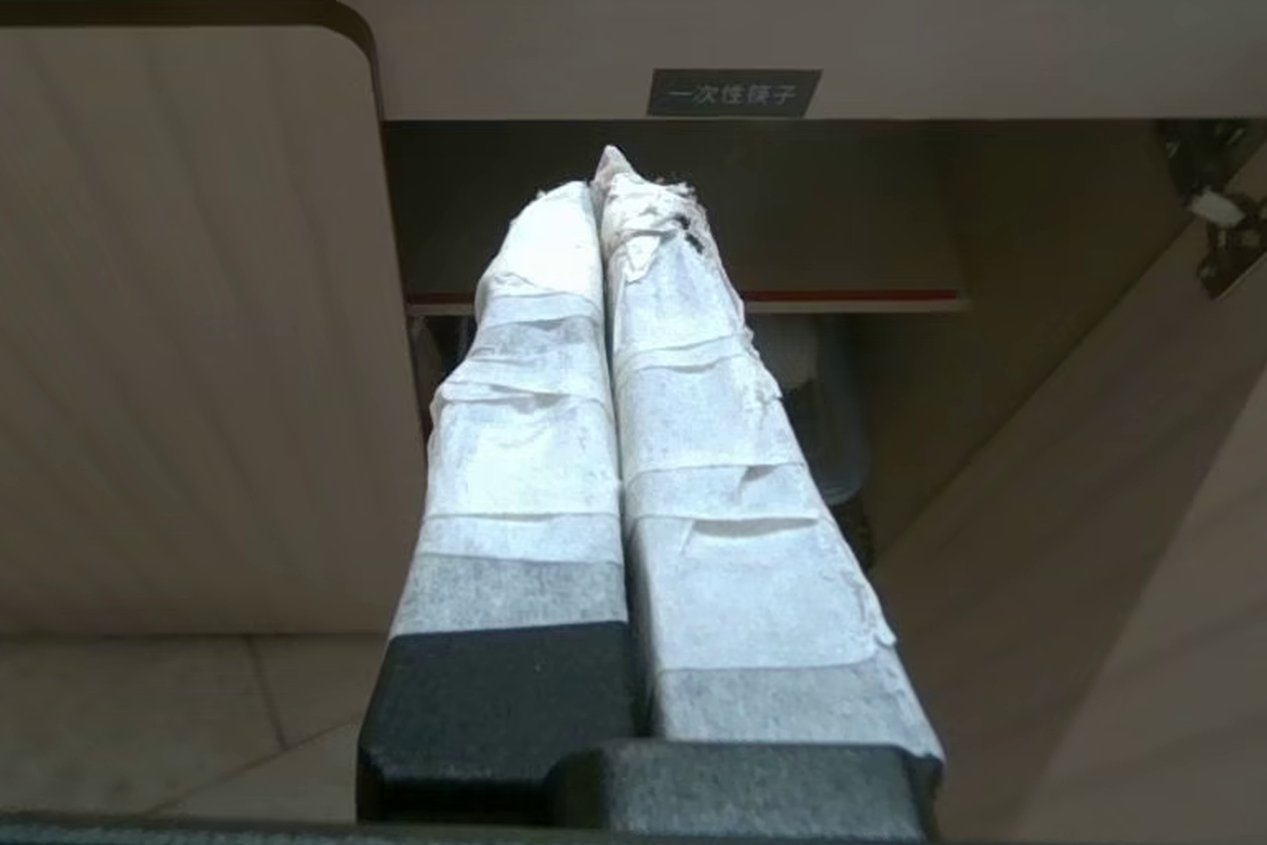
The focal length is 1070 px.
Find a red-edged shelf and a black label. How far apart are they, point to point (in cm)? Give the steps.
Red-edged shelf: at (854, 297), depth ≈ 79.0 cm
Black label: at (734, 91), depth ≈ 43.8 cm
Offset across the image ≈ 18.9 cm
Depth offset = 79.0 - 43.8 = 35.2 cm
Straight-line distance = √(offset across the image² + depth offset²) = √(18.9² + 35.2²) = 40.0 cm
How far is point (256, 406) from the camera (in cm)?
63.8
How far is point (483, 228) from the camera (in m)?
0.794
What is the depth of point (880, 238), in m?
0.816
